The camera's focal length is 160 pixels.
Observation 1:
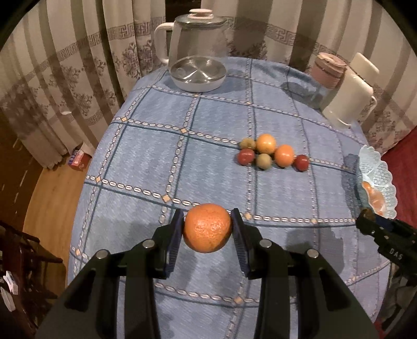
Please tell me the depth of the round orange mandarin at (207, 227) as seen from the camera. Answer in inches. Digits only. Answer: 3.7
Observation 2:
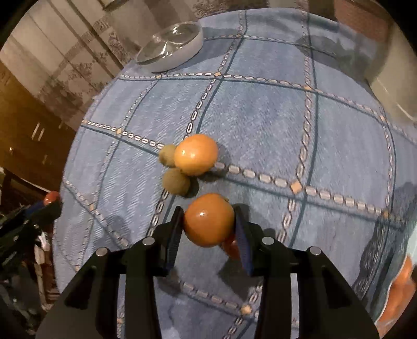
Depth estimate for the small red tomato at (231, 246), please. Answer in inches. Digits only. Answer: 4.3
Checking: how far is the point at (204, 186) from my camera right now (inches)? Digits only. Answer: 6.3
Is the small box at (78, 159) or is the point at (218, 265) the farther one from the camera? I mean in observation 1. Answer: small box at (78, 159)
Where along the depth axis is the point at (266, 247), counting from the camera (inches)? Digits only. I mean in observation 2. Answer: 2.9
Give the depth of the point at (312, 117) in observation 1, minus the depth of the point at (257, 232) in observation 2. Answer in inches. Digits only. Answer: 10.2
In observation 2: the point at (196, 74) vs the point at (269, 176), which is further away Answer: point at (196, 74)
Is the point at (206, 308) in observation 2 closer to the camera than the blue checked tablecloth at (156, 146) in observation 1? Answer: yes
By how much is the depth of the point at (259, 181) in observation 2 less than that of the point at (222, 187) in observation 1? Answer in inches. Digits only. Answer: 4.2
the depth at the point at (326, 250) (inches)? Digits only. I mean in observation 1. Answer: 7.8
